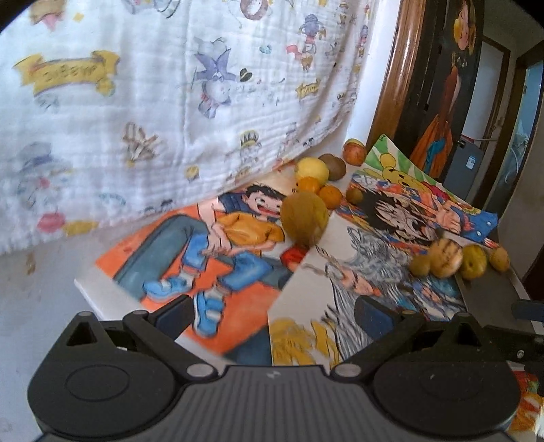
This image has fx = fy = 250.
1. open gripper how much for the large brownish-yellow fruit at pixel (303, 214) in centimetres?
5.1
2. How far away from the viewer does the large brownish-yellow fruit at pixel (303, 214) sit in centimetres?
25.5
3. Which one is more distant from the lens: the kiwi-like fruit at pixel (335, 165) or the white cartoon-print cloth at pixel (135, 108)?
kiwi-like fruit
